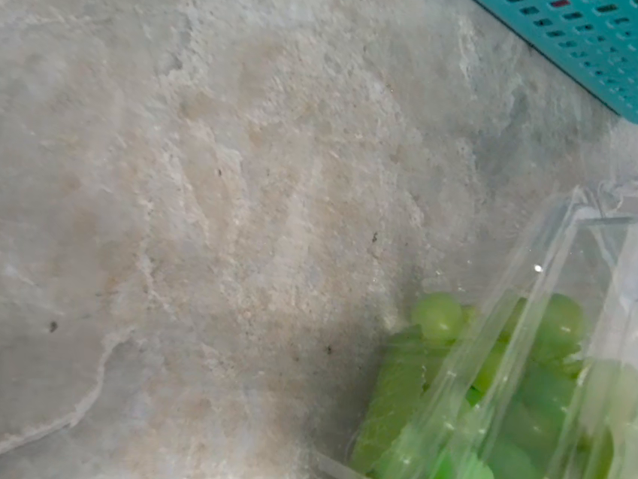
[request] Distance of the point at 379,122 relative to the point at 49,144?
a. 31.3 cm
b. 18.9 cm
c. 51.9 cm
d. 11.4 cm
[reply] d. 11.4 cm
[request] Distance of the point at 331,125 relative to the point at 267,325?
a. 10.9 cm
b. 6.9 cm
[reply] b. 6.9 cm
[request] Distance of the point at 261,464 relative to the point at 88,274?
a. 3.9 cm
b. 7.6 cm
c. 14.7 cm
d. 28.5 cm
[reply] b. 7.6 cm
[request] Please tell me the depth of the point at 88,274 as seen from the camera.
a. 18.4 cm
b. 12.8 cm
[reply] b. 12.8 cm
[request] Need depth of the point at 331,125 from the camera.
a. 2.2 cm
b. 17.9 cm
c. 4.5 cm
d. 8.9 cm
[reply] b. 17.9 cm
